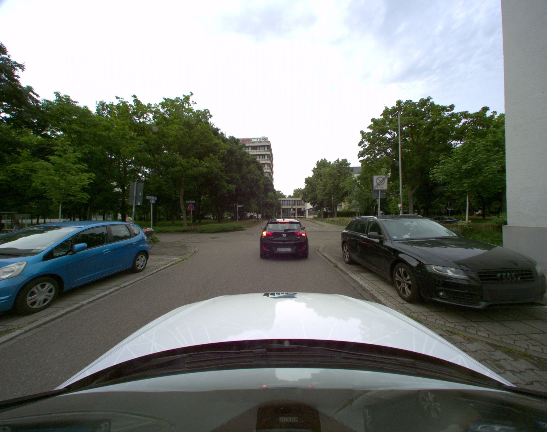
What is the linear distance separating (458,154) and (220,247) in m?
15.4

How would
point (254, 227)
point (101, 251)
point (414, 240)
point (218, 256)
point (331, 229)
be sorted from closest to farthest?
point (414, 240), point (101, 251), point (218, 256), point (331, 229), point (254, 227)

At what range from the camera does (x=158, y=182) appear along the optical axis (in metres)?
20.3

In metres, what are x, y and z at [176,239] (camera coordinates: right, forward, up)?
(-7.44, 15.07, -1.81)

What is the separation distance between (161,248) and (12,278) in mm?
7670

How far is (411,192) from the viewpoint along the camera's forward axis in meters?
22.6

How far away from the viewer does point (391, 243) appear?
13.0 feet

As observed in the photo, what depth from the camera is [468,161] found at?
12.1 meters

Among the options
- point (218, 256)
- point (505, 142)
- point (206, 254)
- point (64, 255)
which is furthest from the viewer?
point (206, 254)

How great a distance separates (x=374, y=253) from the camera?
4.42 metres

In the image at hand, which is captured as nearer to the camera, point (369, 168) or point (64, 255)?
point (64, 255)

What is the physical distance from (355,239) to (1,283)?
6848 millimetres

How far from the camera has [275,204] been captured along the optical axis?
56699 millimetres

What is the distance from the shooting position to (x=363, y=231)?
5.29 m

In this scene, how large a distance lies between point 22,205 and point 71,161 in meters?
27.0

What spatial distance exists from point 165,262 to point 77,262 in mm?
3176

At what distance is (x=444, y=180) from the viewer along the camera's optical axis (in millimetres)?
13876

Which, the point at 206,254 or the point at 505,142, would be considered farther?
the point at 206,254

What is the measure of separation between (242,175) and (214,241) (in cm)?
1442

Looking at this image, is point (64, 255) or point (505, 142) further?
point (505, 142)

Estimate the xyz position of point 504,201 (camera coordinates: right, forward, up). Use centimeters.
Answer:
(616, 554, 35)

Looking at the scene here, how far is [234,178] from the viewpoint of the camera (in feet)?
84.2

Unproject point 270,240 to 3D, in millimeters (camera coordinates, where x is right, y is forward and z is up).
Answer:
(-250, 7072, -883)
